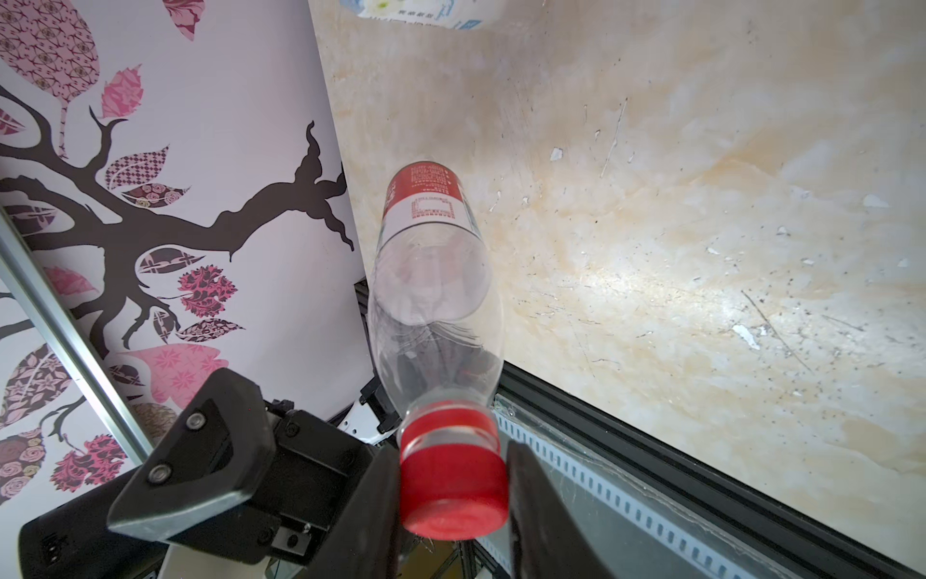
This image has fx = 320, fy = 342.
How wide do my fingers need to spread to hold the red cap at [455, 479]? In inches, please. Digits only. 1.1
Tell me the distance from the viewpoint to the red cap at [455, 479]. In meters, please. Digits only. 0.080
